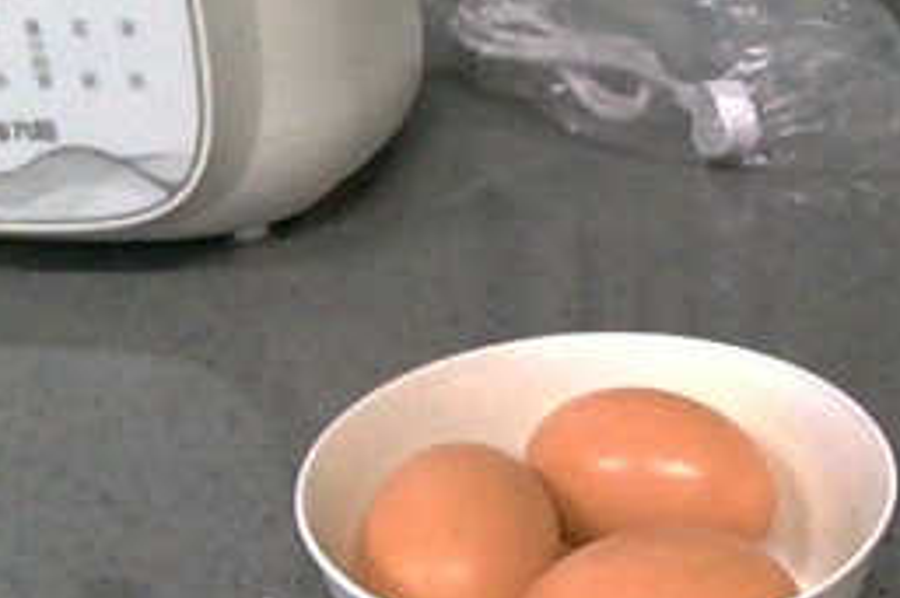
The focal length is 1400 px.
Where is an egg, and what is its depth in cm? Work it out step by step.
Pixel: (628, 459)
Edges: (534, 465), (768, 465)
Apparent size = 768 - 534 = 234 px
Actual size ≈ 5.0 cm
Depth = focal length × actual size / apparent size = 1400 × 5.0 / 234 = 29.9 cm
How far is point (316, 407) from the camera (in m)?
0.40
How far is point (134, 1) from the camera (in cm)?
41.9
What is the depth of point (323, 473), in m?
0.28
